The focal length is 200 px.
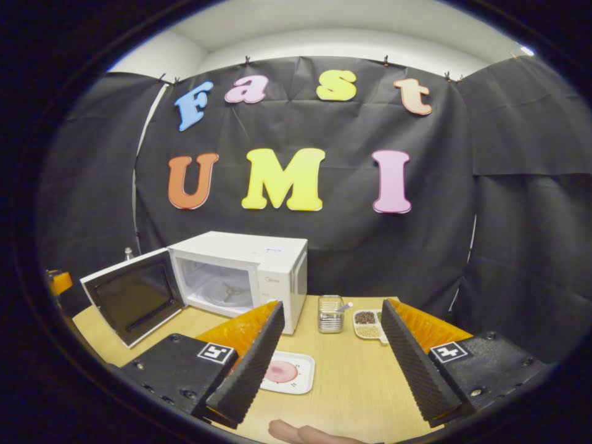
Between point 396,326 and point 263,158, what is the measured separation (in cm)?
85.1

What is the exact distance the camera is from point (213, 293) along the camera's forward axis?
0.628 meters

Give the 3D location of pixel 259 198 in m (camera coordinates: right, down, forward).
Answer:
(-0.159, -0.112, 0.840)

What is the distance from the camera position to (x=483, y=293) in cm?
48.1

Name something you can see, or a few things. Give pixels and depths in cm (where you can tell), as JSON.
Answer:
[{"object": "white microwave", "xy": [261, 264], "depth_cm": 47.0}, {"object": "metal holder", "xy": [330, 313], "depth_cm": 52.1}, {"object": "small divided dish", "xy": [368, 324], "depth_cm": 50.3}, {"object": "white square plate", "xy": [288, 373]}]

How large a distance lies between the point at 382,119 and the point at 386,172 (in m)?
0.293

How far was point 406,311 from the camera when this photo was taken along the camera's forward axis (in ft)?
0.349

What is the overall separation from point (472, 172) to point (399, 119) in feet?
1.465

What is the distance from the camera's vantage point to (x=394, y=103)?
690 millimetres

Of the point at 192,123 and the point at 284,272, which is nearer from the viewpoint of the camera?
the point at 284,272

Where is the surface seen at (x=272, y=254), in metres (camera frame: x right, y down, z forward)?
(-0.070, 0.105, 0.563)

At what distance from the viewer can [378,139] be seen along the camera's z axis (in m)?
0.726

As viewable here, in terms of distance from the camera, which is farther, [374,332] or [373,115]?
[373,115]

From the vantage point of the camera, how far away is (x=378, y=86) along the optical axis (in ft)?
2.292

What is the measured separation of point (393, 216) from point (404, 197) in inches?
4.07

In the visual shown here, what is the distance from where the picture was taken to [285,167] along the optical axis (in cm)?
81.1

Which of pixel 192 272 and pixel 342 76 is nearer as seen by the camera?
pixel 192 272

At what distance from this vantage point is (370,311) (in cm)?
57.6
